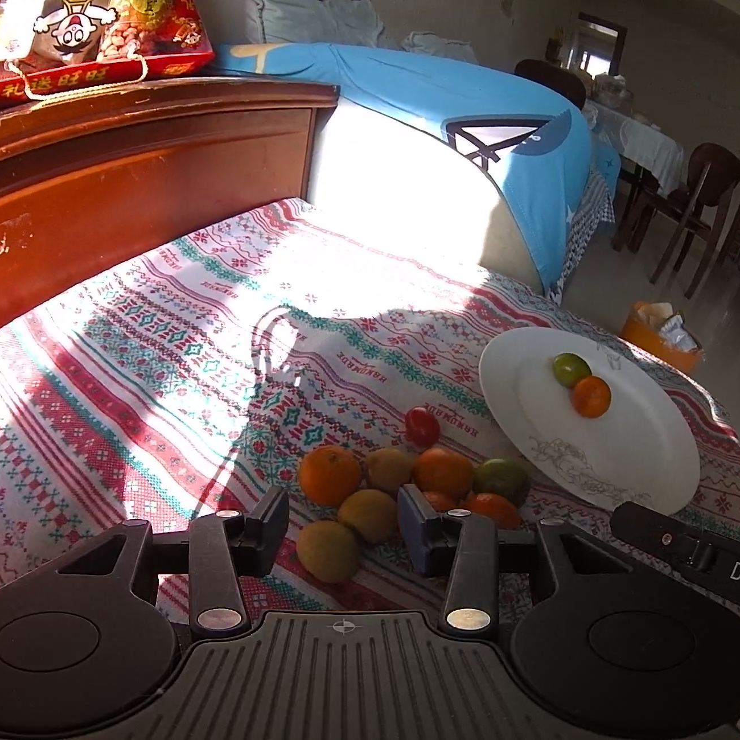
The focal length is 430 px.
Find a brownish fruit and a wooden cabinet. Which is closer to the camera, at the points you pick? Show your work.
Brownish fruit: at (370, 515), depth ≈ 19.0 cm
Wooden cabinet: at (105, 170), depth ≈ 26.5 cm
Comparison: 19.0 < 26.5
Closer to the camera: brownish fruit
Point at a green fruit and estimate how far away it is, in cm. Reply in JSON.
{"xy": [570, 369], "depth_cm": 29.6}
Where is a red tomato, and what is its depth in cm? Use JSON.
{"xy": [421, 426], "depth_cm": 24.7}
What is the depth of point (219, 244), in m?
0.388
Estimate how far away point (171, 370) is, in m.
0.253
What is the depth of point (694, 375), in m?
1.087
